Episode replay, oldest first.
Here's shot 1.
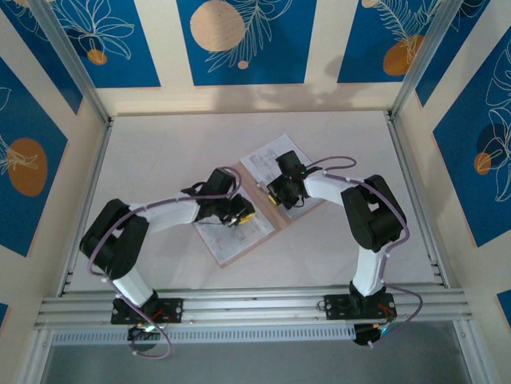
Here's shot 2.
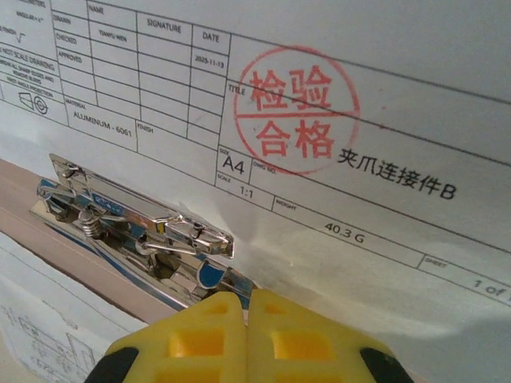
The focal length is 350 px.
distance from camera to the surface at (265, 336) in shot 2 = 6.8 cm
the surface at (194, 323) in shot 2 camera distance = 7.3 cm
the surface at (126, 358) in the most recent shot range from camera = 6.0 cm
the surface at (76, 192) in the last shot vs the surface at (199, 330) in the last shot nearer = the surface at (199, 330) in the last shot
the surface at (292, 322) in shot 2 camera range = 7.4 cm
